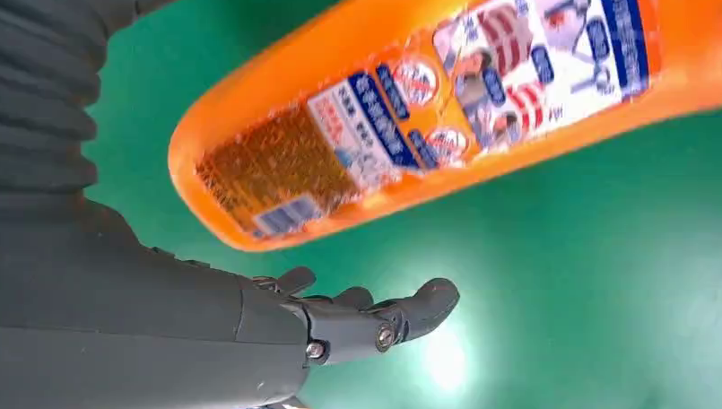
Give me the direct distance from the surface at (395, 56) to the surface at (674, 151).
14.7 cm
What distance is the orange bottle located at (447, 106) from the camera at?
12.5 cm
